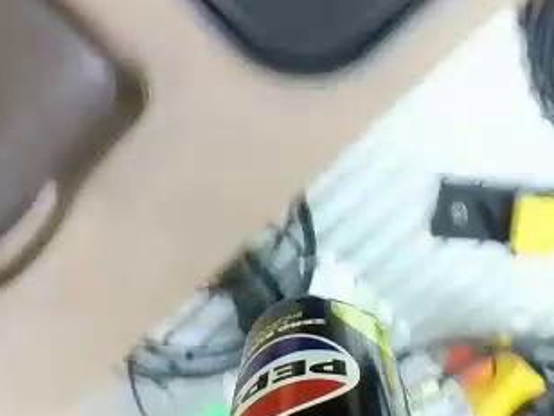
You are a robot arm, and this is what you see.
The surface at <418, 382> and the surface at <198, 272> sit about 28.1 cm from each other.
The camera is separated from the surface at <263, 352> by 16.4 cm.
The z-distance from the camera to the surface at <105, 108> is 40.2 cm.
